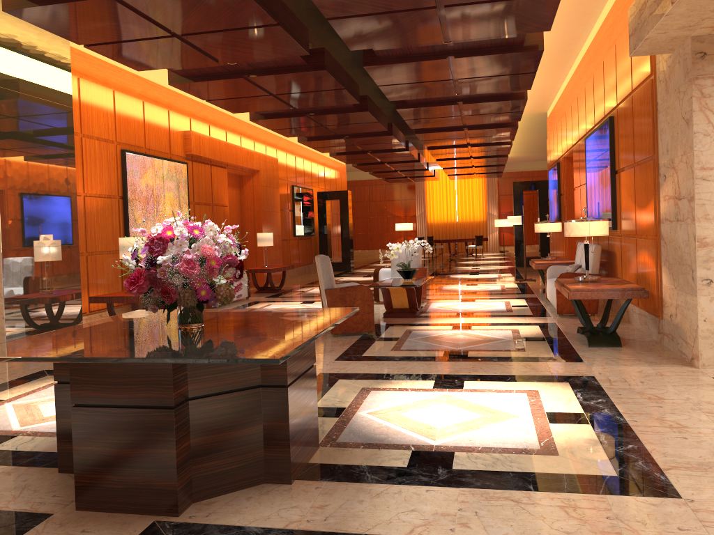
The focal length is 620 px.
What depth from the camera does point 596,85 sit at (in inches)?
353

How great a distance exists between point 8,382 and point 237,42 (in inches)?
156

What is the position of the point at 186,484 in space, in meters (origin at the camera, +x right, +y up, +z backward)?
(-0.78, -1.11, -2.83)

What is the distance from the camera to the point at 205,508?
283cm

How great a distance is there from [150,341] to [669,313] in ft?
16.1

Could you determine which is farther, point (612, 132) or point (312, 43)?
point (312, 43)

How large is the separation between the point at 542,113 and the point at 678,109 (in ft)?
37.4

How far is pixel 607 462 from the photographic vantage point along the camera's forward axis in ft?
10.5

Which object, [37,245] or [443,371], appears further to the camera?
[37,245]

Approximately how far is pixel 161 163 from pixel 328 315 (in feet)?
24.3

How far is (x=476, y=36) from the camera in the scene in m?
6.63

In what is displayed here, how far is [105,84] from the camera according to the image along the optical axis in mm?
8900

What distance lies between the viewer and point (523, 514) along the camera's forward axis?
8.73ft

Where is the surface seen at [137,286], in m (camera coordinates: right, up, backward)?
(-1.14, -0.23, -3.21)

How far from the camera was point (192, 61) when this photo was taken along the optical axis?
7175mm

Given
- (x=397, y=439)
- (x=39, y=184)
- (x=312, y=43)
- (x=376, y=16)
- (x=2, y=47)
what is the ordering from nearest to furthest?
(x=397, y=439)
(x=376, y=16)
(x=2, y=47)
(x=39, y=184)
(x=312, y=43)

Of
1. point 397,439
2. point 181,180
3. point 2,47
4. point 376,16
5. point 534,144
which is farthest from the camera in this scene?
point 534,144

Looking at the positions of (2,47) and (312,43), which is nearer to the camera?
(2,47)

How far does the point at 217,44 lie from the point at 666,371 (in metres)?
5.34

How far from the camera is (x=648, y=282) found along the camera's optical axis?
6.45 m

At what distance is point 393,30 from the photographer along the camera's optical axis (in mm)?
6334

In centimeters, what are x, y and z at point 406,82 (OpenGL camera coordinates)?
(68, 223, -859)

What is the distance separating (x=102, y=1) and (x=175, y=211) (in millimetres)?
5646
